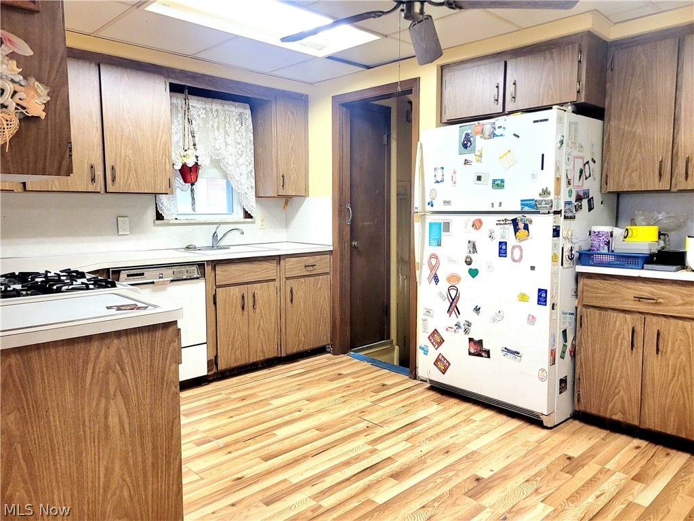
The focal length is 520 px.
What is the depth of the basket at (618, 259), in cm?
282.1
